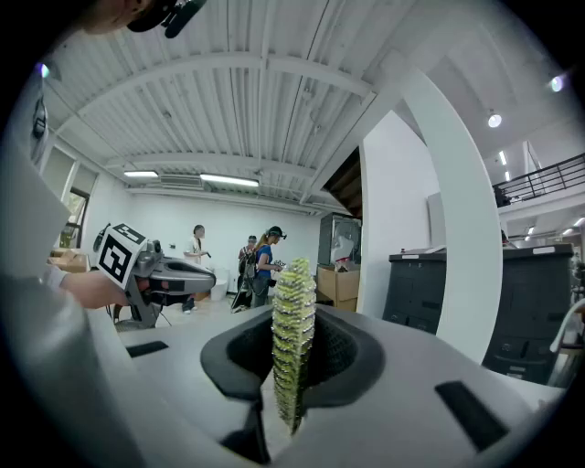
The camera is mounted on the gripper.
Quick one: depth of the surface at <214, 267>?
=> 3.5 metres
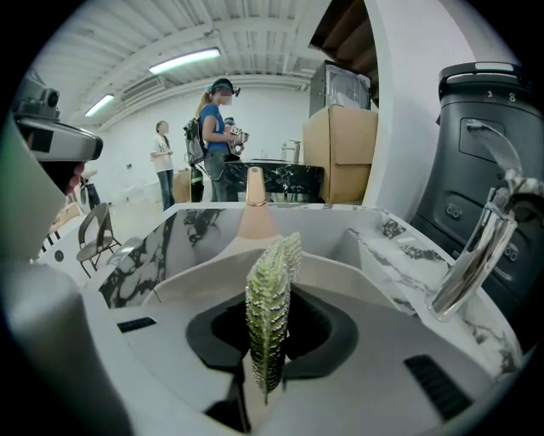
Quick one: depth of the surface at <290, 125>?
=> 2.7 metres
